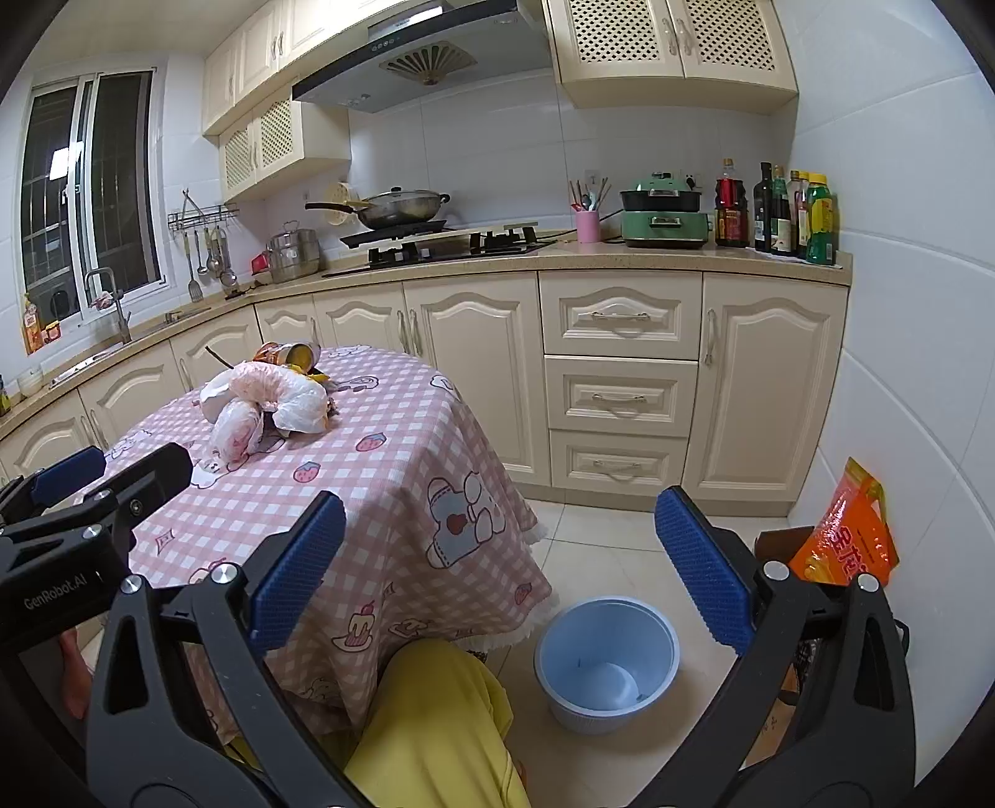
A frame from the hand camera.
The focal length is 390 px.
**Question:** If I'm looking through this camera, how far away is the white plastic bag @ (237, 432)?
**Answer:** About 12.2 inches.

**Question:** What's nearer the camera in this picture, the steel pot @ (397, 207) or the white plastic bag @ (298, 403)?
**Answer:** The white plastic bag.

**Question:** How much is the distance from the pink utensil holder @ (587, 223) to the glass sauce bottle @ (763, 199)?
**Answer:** About 23.2 inches.

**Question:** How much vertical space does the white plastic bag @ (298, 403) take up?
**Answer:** About 2.8 inches.

